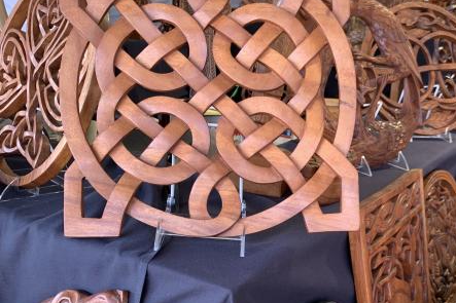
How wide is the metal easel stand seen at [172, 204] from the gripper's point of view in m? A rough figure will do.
0.1 m.
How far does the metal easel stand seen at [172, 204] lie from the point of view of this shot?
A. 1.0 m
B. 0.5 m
A
